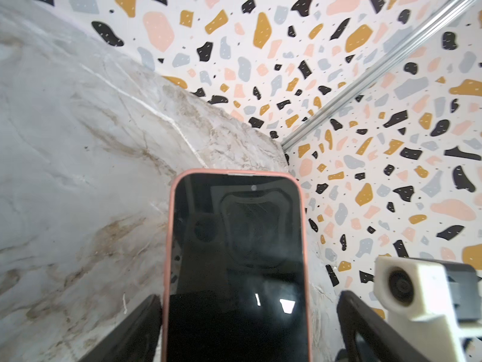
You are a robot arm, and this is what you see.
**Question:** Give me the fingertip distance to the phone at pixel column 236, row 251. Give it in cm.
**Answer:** Around 2.5 cm.

